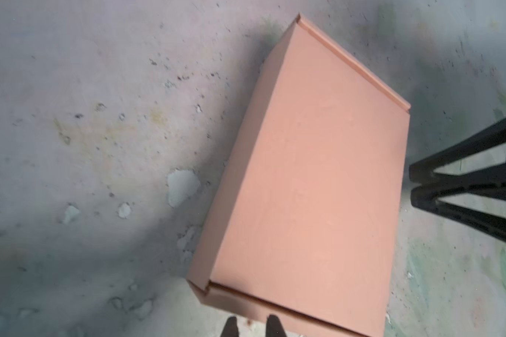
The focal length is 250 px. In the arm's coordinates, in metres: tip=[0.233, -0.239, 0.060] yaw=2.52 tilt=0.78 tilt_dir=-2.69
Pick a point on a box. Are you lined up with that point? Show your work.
Box: at (293, 256)
Going straight down, the gripper lands at: (235, 319)
Error right in the picture ≈ 0.029 m
Error up in the picture ≈ 0.023 m
Picture right, in the arm's axes = (cos(yaw), sin(yaw)) = (cos(2.52), sin(2.52)) = (-0.813, 0.582)
Picture up, in the arm's axes = (-sin(yaw), cos(yaw)) = (-0.582, -0.813)
Move = error right × picture right + error up × picture up = 0.029 × (-0.813, 0.582) + 0.023 × (-0.582, -0.813) = (-0.037, -0.002) m
Goal = tip + move = (0.233, -0.239) + (-0.037, -0.002) = (0.196, -0.241) m
Distance to move = √((-0.037)² + (-0.002)²) = 0.037 m
Lined up (within 0.02 m)? 0.037 ≥ 0.02, so no
